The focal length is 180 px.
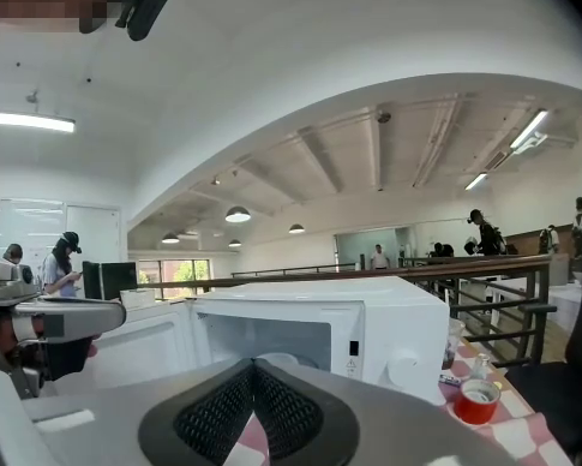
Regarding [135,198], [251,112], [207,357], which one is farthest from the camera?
[135,198]

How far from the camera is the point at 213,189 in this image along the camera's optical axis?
4744 mm

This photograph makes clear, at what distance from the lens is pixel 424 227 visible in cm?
499.8

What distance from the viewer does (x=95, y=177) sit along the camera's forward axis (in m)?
2.08

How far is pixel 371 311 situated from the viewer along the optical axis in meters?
0.18

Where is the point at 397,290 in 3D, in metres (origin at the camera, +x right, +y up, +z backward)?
(0.158, -0.077, -0.246)

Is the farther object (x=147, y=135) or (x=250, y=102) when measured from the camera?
(x=147, y=135)

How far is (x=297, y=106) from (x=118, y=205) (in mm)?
3288

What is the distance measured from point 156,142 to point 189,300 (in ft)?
10.39

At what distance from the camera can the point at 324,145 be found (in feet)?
13.89

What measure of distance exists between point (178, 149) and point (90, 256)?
7.401ft

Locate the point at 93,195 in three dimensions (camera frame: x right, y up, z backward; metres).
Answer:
(-3.276, 0.830, -2.020)

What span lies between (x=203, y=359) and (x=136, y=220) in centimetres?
350.5

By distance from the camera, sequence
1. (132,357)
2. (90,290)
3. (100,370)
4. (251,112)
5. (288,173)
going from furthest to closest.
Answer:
(288,173) → (251,112) → (90,290) → (132,357) → (100,370)

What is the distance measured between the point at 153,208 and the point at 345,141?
4.13m

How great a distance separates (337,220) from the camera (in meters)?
5.97

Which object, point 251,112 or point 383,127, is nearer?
point 251,112

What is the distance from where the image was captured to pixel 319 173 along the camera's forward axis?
5106mm

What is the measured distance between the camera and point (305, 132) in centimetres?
343.6

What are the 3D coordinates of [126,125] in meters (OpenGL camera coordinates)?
(-2.646, 2.004, -2.182)

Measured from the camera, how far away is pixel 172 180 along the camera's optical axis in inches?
75.89

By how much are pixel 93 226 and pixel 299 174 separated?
504.2 centimetres

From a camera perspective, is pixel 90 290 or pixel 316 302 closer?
pixel 316 302
